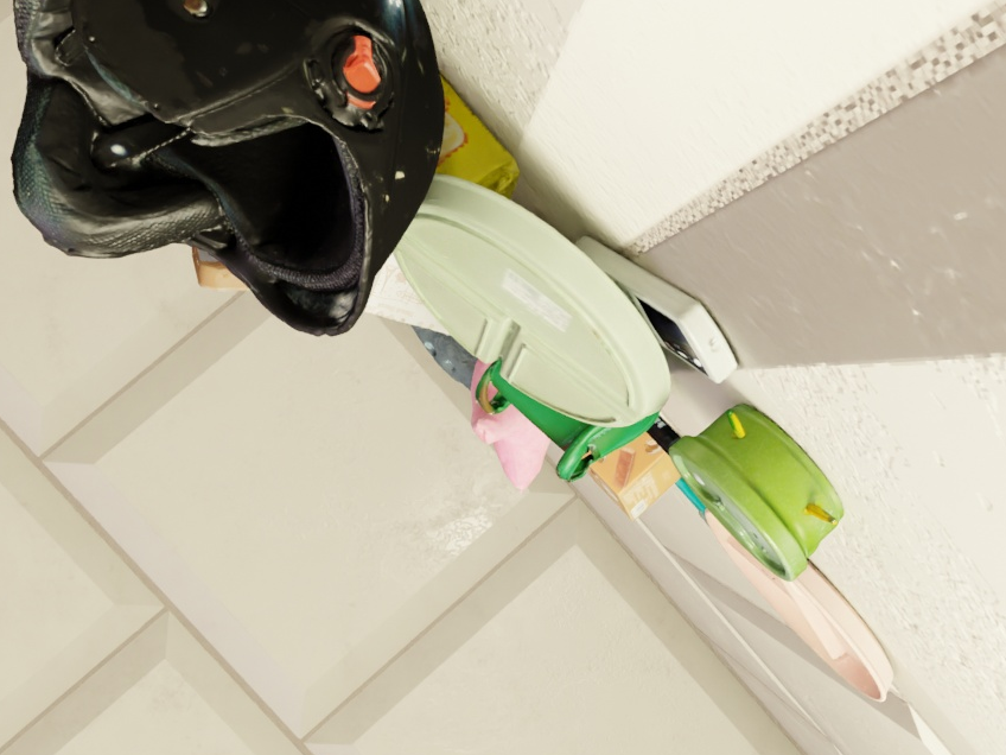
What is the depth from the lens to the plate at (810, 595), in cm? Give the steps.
Edge pixels: (709, 511), (890, 691)
Real span across the view ≈ 23.4 cm
Span in pixels = √((890 - 709)² + (691 - 511)²) = 255 px
Focal length ≈ 1090 px
Depth = focal length × real span / span in pixels = 1090 × 23.4 / 255 = 100.0 cm
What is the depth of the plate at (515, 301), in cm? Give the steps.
Edge pixels: (413, 218), (664, 404)
Real span across the view ≈ 21.0 cm
Span in pixels = √((664 - 413)² + (404 - 218)²) = 312 px
Depth = focal length × real span / span in pixels = 1090 × 21.0 / 312 = 73.4 cm
